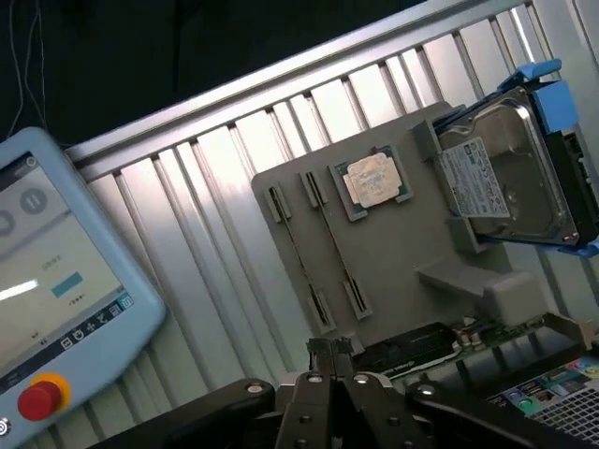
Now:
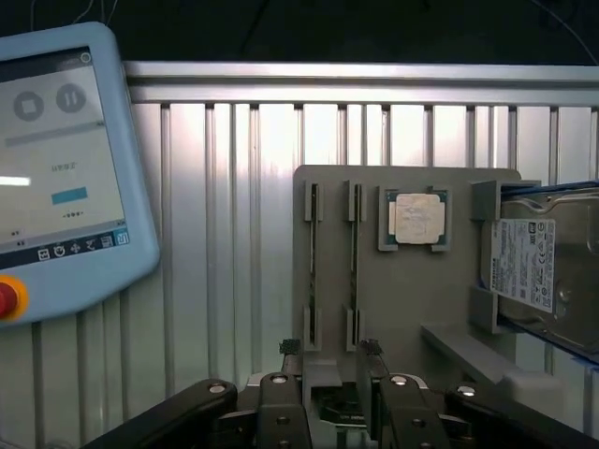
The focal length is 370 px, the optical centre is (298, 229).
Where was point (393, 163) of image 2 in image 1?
[333, 139]
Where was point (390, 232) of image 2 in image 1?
[355, 202]
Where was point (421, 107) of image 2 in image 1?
[338, 80]
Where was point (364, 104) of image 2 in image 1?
[287, 99]
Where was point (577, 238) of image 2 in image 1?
[501, 145]
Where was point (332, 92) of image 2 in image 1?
[254, 101]
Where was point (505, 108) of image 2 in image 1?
[412, 50]
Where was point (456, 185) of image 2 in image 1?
[396, 137]
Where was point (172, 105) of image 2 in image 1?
[122, 170]
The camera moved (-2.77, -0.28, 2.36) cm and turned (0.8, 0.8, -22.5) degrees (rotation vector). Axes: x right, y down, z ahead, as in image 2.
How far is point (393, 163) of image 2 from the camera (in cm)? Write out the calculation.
In image 1: (333, 139)
Lens distortion: small
Without the rotation = (333, 139) rotated by (-0.8, -0.8, 22.5) degrees = (358, 164)
Disparity in x = 358 - 393 = -35 px
Pixels from centre = 358 - 298 = 60 px
Depth = (focal length * move right - pixels from centre * move ahead) / disparity = (370 * (-2.77) - 60 * 2.36) / (-35) = (-1024.9 - 141.6) / (-35) = -1166.5 / (-35) = 33.3 cm
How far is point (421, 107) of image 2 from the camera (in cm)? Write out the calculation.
In image 1: (338, 80)
Lens distortion: small
Without the rotation = (338, 80) rotated by (-0.8, -0.8, 22.5) degrees = (385, 112)
Disparity in x = 385 - 421 = -36 px
Pixels from centre = 385 - 298 = 87 px
Depth = (focal length * move right - pixels from centre * move ahead) / disparity = (370 * (-2.77) - 87 * 2.36) / (-36) = (-1024.9 - 205.32) / (-36) = -1230.22 / (-36) = 34.2 cm
